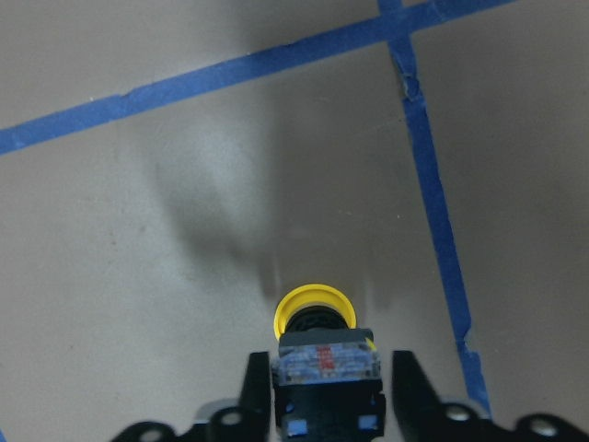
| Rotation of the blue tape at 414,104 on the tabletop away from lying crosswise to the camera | 74° |
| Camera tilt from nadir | 12° |
